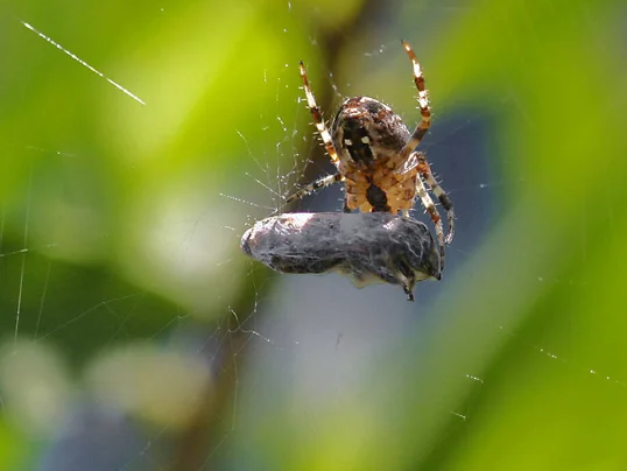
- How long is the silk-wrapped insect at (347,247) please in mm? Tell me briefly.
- Measured along its longest side, the silk-wrapped insect at (347,247) is about 14 mm.
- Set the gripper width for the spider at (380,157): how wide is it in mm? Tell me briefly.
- The spider at (380,157) has a width of 16 mm.
